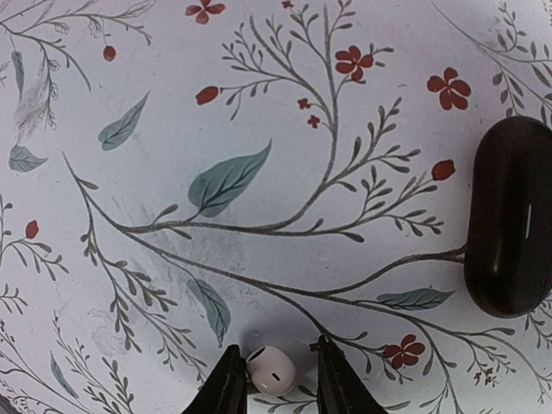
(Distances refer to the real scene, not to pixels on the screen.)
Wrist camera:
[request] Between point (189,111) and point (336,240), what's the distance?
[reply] ~2.5 in.
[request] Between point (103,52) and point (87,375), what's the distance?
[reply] ~5.7 in.
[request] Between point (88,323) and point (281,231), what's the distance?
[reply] ~3.7 in.
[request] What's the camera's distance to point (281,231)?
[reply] ~3.6 in.
